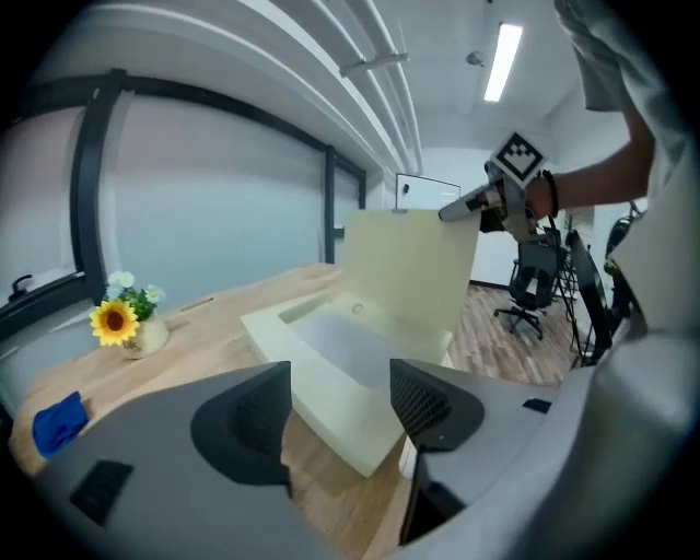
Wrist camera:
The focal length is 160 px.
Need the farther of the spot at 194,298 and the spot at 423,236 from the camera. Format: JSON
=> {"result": "spot at 194,298"}
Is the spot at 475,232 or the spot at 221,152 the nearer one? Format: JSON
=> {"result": "spot at 475,232"}
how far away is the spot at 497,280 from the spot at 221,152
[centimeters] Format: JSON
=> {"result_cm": 387.6}
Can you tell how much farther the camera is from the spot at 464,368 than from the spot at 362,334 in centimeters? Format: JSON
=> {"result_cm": 62.4}
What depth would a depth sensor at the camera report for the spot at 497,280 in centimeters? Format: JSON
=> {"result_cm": 234.5}
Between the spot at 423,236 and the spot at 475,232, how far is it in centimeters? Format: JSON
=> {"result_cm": 9.3}
